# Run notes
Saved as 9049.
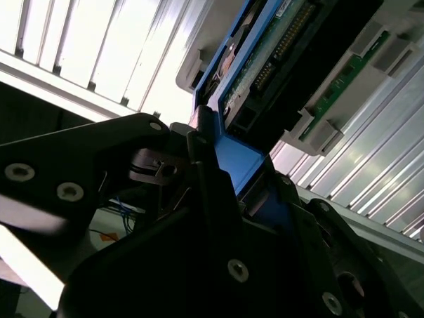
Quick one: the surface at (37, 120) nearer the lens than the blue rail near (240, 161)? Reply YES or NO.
NO
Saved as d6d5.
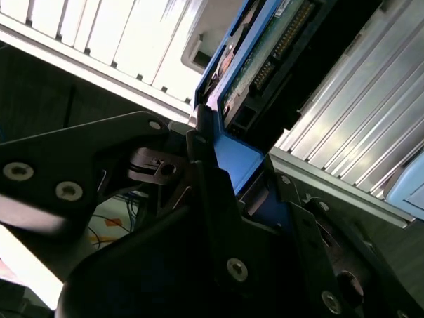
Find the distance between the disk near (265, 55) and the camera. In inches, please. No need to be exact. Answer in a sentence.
That's 5in.
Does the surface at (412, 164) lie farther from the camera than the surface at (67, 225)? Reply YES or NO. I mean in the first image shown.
YES
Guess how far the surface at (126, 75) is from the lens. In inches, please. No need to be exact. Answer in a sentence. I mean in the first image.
It's roughly 12in from the lens.
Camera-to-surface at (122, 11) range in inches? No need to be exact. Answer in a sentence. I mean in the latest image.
That's 14in.
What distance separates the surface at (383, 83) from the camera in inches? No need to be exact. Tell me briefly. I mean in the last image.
About 17in from the camera.
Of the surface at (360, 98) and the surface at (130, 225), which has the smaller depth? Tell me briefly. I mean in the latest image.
The surface at (360, 98), I think.
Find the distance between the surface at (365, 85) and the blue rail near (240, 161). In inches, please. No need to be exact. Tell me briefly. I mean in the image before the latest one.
Straight line: 10in.
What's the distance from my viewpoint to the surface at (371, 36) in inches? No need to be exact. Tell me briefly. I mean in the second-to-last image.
Looks like 11in.
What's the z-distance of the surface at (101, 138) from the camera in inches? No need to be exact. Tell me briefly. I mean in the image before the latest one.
Depth: 4in.
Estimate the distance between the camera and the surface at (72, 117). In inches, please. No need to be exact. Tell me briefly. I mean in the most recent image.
Close to 52in.
